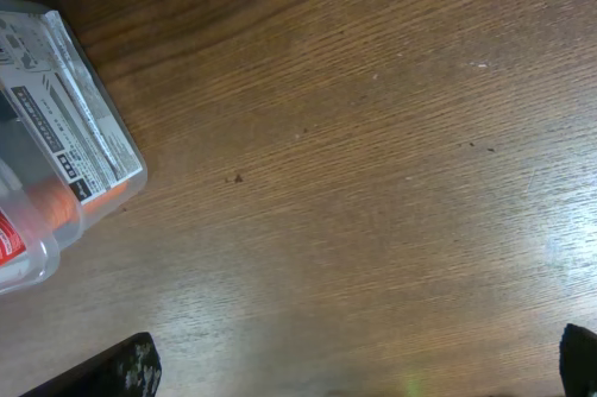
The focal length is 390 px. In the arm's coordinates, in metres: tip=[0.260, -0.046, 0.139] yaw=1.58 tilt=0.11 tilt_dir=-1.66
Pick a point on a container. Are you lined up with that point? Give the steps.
Container: pixel (55, 162)
Where the gripper would land: (373, 171)
Offset right in the picture ≈ -0.146 m
Offset up in the picture ≈ 0.019 m
Picture right, in the arm's axes = (cos(yaw), sin(yaw)) = (cos(1.58), sin(1.58)) = (-0.009, 1.000)
Picture up, in the arm's axes = (-sin(yaw), cos(yaw)) = (-1.000, -0.009)
Move = offset right × picture right + offset up × picture up = -0.146 × (-0.009, 1.000) + 0.019 × (-1.000, -0.009) = (-0.018, -0.146) m
Target = tip + move = (0.260, -0.046) + (-0.018, -0.146) = (0.242, -0.192) m
Length of the move = √((-0.018)² + (-0.146)²) = 0.147 m
Lined up (within 0.02 m)? 0.147 ≥ 0.02, so no
